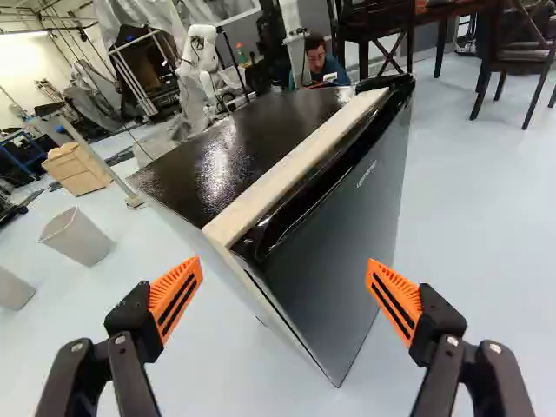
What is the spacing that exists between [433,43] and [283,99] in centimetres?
396.9

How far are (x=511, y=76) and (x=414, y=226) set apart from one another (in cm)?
241.1

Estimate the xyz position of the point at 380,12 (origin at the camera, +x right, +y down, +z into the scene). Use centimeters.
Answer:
(70.7, -153.6, 151.5)

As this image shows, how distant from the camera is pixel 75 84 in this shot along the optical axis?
5.73m

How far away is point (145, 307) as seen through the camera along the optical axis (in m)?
0.12

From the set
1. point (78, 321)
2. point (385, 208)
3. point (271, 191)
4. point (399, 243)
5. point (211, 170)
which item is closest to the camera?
point (271, 191)

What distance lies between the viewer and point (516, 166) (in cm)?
120.1

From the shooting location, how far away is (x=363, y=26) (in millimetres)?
1588

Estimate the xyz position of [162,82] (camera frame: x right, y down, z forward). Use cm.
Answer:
(-281.9, -306.6, 464.8)

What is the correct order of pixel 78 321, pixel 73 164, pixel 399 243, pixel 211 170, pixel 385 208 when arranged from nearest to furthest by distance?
pixel 211 170, pixel 385 208, pixel 399 243, pixel 78 321, pixel 73 164

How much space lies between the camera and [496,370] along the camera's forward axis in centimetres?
8.7

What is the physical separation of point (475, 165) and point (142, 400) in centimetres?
179.4

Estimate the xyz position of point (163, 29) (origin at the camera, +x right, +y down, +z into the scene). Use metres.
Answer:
(-2.261, -3.449, 3.698)

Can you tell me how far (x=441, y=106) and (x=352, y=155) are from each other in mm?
2376

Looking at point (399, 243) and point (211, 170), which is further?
point (399, 243)

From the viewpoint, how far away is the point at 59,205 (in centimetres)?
298.4

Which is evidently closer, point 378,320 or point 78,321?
point 378,320

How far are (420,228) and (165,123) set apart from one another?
5.34 metres

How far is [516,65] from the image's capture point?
130.1cm

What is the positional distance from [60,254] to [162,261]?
1385mm

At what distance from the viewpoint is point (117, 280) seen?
1453mm

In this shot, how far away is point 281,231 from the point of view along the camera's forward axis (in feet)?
0.75

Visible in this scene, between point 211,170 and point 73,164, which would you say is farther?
point 73,164
